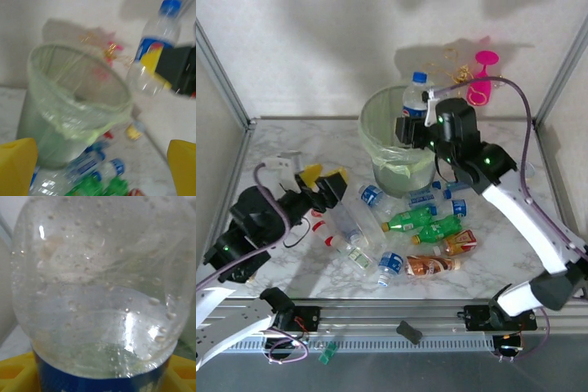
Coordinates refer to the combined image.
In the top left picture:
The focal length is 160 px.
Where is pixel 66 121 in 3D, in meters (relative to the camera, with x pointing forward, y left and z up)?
(0.291, 0.056, -0.042)

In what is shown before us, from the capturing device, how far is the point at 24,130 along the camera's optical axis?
16.12 inches

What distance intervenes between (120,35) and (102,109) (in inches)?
21.09

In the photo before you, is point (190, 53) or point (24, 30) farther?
point (24, 30)

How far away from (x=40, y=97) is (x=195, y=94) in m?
0.26

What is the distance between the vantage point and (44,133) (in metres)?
0.37

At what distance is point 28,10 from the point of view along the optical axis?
1.622ft

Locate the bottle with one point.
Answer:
(154, 49)

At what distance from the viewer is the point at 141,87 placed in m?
0.27

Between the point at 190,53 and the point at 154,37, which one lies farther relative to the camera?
the point at 154,37

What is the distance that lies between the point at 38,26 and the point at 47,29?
3.0 centimetres

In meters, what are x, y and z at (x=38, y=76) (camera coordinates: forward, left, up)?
(0.295, 0.109, 0.039)

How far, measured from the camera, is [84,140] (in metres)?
0.37

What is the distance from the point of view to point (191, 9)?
0.74 m

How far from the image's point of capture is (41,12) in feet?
1.69

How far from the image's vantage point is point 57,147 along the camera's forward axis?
0.38 metres

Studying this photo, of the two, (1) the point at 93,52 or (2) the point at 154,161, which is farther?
(2) the point at 154,161

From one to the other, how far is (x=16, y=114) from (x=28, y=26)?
0.30 meters
